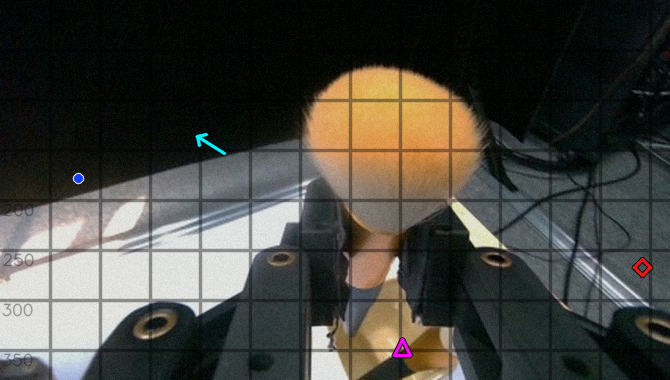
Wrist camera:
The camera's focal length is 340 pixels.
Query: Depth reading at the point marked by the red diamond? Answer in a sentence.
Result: The point marked by the red diamond has a depth from the camera of 1083mm.
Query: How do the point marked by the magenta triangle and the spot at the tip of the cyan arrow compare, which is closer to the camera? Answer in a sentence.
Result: In the comparison between the point marked by the magenta triangle and the spot at the tip of the cyan arrow, the closer to the camera is the point marked by the magenta triangle.
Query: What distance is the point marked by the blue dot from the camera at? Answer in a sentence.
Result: Measured from the camera, the point marked by the blue dot is 1122mm away.
